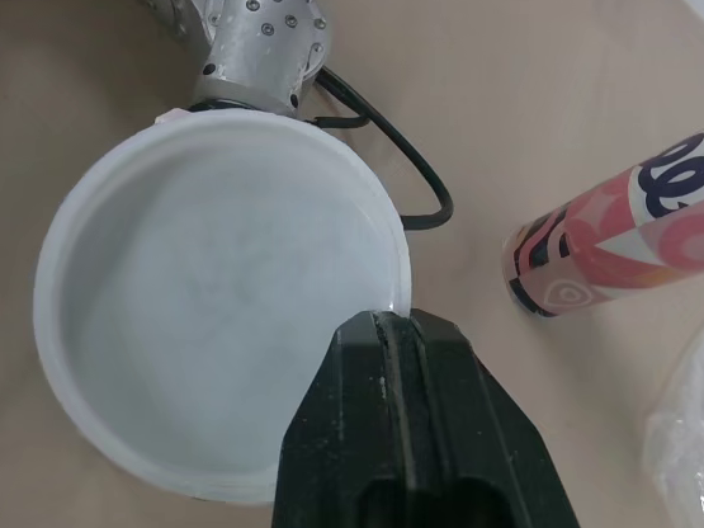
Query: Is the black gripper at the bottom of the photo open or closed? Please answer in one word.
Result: Closed
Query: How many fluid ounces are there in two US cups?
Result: There are 16 US fluid ounces in two US cups.
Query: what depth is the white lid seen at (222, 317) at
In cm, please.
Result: 10.8 cm.
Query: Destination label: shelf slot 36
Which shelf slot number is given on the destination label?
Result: The destination label gives shelf slot number 36.
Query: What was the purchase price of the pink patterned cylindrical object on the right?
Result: The purchase price of the pink patterned cylindrical object cannot be determined from the photo.
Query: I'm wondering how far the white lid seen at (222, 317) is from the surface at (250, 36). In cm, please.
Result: 15.1 cm.
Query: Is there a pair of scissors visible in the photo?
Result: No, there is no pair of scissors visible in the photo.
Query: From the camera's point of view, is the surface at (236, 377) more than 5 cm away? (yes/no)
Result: Yes.
